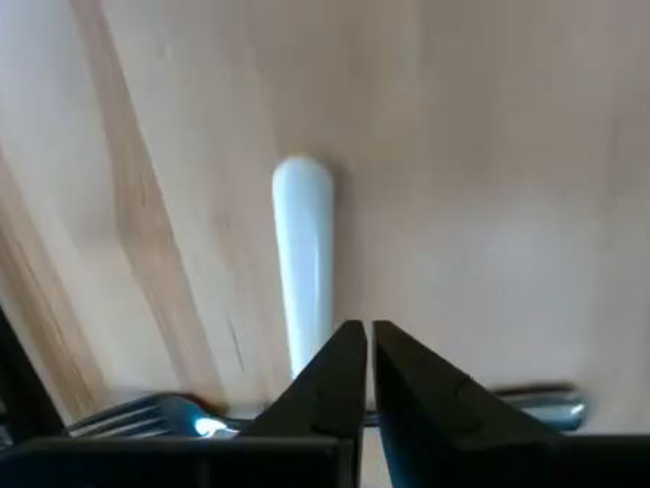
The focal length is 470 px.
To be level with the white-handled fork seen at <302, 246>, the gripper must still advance 0.04 metres.
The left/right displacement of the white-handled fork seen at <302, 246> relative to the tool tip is 0.02 metres to the left.
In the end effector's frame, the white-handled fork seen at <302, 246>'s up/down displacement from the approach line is 0.01 metres up.
